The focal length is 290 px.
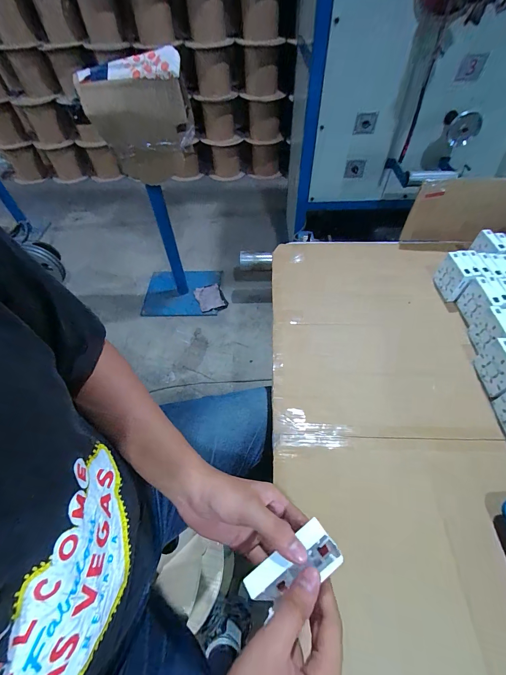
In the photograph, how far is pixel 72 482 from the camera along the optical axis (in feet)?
0.82

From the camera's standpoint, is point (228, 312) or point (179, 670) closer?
point (179, 670)

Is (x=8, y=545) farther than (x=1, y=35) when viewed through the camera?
No

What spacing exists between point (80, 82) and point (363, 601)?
1.49 metres

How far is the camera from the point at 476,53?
108.3cm

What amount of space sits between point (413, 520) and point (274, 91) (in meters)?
2.56

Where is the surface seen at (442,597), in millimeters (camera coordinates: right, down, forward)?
(289, 397, 450)

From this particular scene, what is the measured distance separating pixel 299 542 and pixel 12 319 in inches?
12.23

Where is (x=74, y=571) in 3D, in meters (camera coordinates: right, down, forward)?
(-0.144, 0.189, 0.239)

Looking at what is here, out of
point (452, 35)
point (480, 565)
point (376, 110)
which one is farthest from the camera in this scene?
point (376, 110)

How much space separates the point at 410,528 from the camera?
1.652ft

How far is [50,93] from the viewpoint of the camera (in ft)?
6.46

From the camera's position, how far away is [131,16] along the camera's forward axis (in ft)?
5.21

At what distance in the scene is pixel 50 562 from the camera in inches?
8.65

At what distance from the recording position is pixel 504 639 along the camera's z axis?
402 millimetres

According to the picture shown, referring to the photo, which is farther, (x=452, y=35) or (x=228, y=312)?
(x=228, y=312)

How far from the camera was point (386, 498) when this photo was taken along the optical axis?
0.52m

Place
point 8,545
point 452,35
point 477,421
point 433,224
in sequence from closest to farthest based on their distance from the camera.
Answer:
point 8,545, point 477,421, point 433,224, point 452,35

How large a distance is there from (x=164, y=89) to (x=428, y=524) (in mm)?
1305

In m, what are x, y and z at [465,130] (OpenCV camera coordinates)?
(0.871, -0.849, 1.207)

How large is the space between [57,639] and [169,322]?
147.8 cm

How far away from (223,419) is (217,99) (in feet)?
7.96

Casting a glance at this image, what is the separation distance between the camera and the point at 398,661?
424 mm
